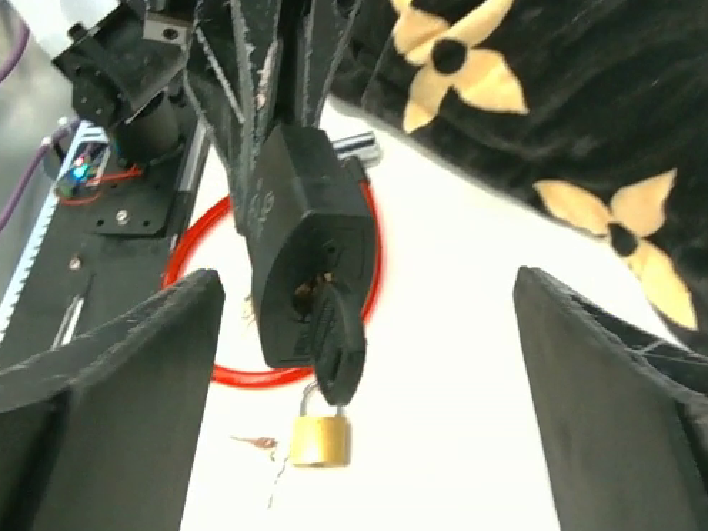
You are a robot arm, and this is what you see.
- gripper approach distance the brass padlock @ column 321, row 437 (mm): 60
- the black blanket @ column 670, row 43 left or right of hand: right
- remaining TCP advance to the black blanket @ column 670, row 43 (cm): 25.1
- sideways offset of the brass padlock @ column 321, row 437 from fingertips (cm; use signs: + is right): -3.4
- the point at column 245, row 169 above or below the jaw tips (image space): above
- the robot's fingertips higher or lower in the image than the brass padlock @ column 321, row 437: higher
